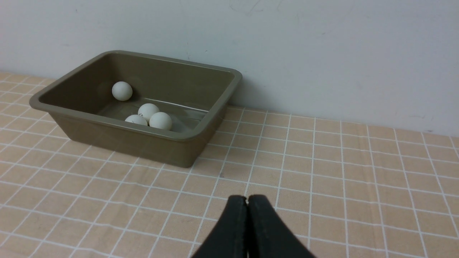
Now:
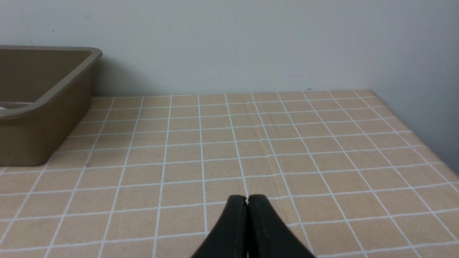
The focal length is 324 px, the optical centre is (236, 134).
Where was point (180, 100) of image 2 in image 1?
[298, 122]
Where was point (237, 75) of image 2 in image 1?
[357, 106]
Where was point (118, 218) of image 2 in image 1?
hidden
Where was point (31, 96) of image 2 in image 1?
[182, 99]
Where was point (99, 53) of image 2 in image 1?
[240, 77]
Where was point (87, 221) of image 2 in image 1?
hidden
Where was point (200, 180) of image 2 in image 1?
[307, 212]
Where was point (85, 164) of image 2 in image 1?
[219, 174]
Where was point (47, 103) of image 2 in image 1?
[203, 130]
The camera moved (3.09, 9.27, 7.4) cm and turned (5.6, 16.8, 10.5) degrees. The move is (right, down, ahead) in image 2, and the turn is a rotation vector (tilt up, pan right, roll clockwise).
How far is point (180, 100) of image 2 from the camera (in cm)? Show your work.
In image 1: (298, 122)
Lens distortion: small
With the camera's turn undone = (298, 122) rotated by (-5.6, -16.8, -10.5) degrees = (202, 151)
Parallax in y = 151 - 100 = 51 px
Pixels from centre = 151 - 134 = 17 px
Depth = (focal length × move down - pixels from centre × move ahead) / parallax = (324 × 9.27 - 17 × 7.4) / 51 = (3003.48 - 125.8) / 51 = 2877.68 / 51 = 56.4 cm
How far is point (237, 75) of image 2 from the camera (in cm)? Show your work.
In image 1: (357, 106)
Lens distortion: small
With the camera's turn undone = (357, 106) rotated by (-5.6, -16.8, -10.5) degrees = (253, 127)
Parallax in y = 127 - 75 = 52 px
Pixels from centre = 127 - 134 = -7 px
Depth = (focal length × move down - pixels from centre × move ahead) / parallax = (324 × 9.27 - (-7) × 7.4) / 52 = (3003.48 - (-51.8)) / 52 = 3055.28 / 52 = 58.8 cm
